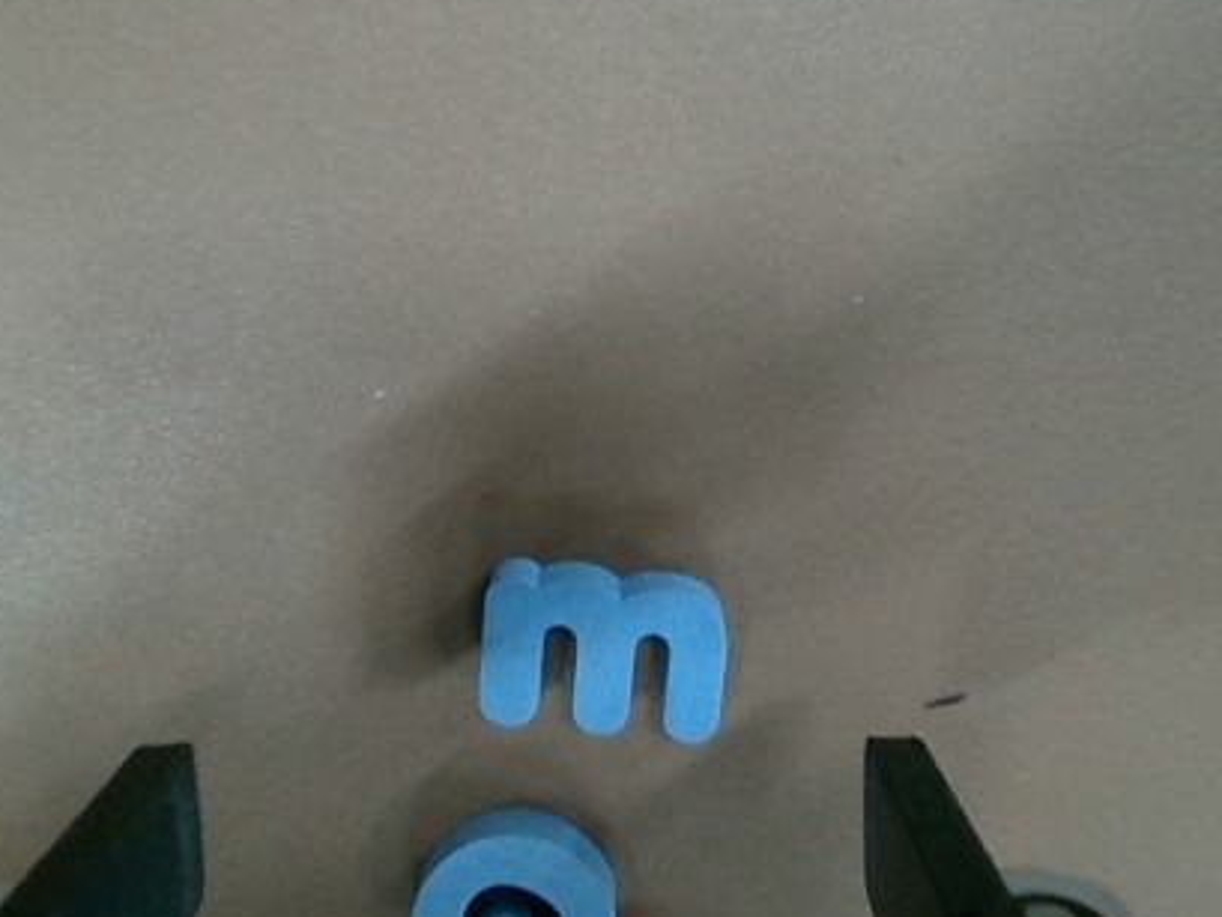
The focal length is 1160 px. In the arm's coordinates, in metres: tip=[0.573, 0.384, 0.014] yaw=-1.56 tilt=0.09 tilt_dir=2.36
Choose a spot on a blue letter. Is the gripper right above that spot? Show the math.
Blue letter: pixel (578, 598)
Spot straight below the gripper: (540, 722)
Offset right in the image ≈ 0.006 m
Offset up in the image ≈ 0.020 m
Image right, in the arm's axes = (cos(yaw), sin(yaw)) = (cos(-1.56), sin(-1.56)) = (0.011, -1.000)
Image up, in the arm's axes = (-sin(yaw), cos(yaw)) = (1.000, 0.011)
Move = offset right · image right + offset up · image up = 0.006 · (0.011, -1.000) + 0.020 · (1.000, 0.011) = (0.020, -0.006) m
Goal = tip + move = (0.573, 0.384) + (0.020, -0.006) = (0.593, 0.378) m
Length of the move = √(0.020² + (-0.006)²) = 0.021 m
Lined up (within 0.02 m)? 0.021 ≥ 0.02, so no
